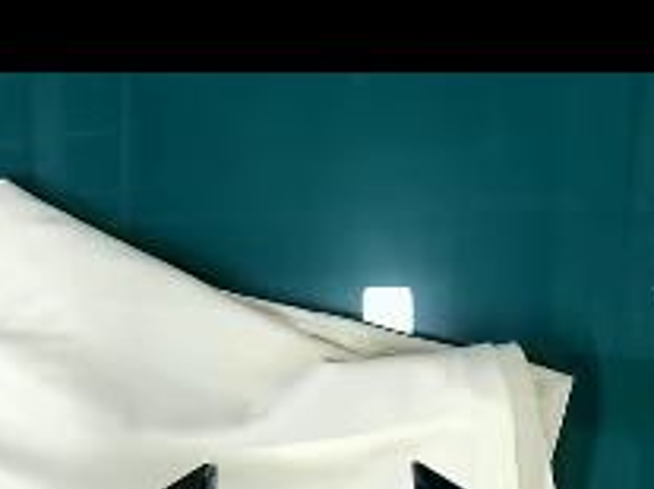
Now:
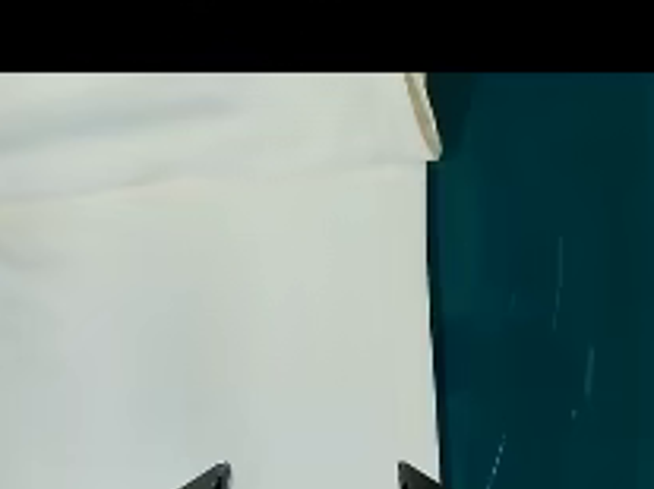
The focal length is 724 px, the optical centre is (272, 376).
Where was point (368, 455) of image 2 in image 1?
out of view
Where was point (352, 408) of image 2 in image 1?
out of view
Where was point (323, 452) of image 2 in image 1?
out of view
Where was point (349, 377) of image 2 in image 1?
out of view
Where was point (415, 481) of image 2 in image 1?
on the gripper
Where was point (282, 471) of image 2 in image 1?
out of view
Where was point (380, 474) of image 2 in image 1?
out of view
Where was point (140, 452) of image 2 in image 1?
out of view
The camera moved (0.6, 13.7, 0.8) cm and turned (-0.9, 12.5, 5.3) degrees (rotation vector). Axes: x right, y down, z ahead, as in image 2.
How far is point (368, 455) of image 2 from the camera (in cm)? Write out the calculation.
Same point in image 1: out of view, so can't triangulate
Depth: about 34.7 cm
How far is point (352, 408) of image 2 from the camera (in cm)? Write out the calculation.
Same point in image 1: out of view, so can't triangulate
Depth: about 34.6 cm
